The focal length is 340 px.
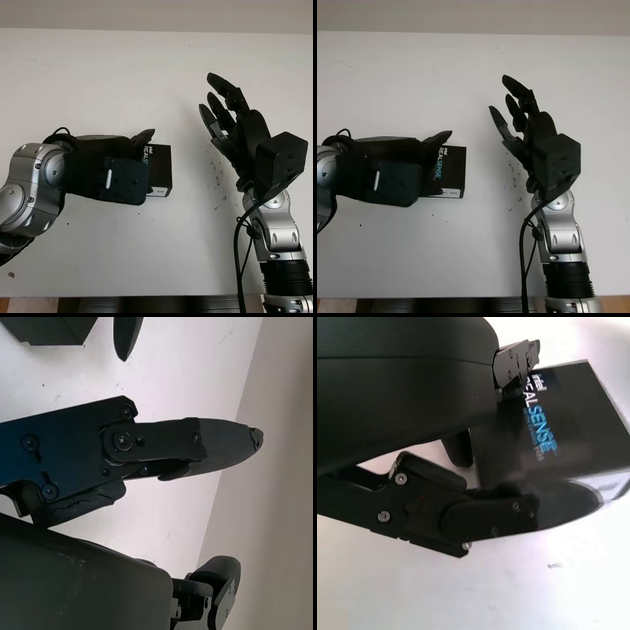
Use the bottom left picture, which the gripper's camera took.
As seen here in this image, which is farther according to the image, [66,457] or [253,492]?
[253,492]

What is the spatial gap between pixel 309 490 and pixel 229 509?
0.586 ft

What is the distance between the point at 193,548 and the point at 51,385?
426 mm

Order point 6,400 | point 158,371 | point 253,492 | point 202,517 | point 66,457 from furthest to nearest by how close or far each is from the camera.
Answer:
point 253,492 → point 202,517 → point 158,371 → point 6,400 → point 66,457

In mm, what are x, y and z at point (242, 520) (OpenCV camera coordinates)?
(189, 105, 761)

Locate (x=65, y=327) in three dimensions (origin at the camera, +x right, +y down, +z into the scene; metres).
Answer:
(-0.048, -0.077, 0.182)

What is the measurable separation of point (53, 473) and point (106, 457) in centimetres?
1.5

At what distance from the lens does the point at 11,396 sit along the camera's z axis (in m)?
0.208

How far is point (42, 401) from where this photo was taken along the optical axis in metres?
0.231

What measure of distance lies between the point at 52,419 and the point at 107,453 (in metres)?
0.016

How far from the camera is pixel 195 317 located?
442mm

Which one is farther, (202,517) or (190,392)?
(202,517)

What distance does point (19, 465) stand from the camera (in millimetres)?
78

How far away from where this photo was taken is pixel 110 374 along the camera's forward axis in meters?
0.296

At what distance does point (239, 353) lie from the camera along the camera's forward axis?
65.2 centimetres

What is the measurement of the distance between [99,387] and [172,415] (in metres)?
0.154

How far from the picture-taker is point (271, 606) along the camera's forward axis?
70.4 cm

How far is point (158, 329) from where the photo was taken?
1.183 ft

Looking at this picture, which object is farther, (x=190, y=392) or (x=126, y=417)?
(x=190, y=392)

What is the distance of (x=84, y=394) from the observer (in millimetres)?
270

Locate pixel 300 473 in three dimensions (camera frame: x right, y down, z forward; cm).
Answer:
(32.2, 0.0, 77.4)

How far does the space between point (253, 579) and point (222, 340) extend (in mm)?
485

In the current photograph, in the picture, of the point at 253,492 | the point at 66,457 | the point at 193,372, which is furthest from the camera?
the point at 253,492
